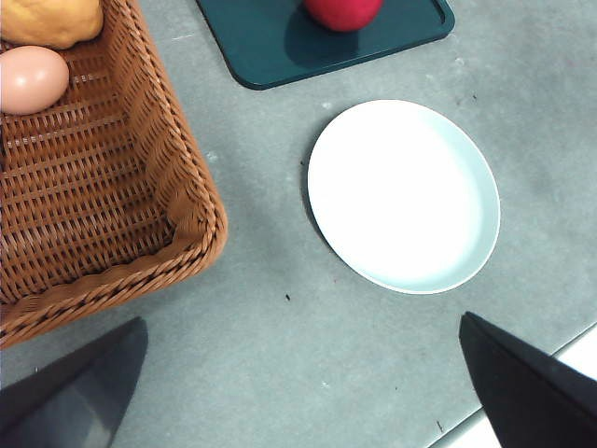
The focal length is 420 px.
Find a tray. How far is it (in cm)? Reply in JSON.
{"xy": [271, 42], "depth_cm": 41.5}
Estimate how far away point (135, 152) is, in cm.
34.6
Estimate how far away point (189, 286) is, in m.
0.33
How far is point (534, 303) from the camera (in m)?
0.40
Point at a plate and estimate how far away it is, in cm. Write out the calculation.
Position in the image: (403, 196)
Endpoints: (329, 122), (478, 271)
Apparent size = √((478 − 329)² + (271 − 122)²) = 211 px
True size ≈ 18.7 cm
Depth = focal length × true size / apparent size = 420 × 18.7 / 211 = 37.2 cm
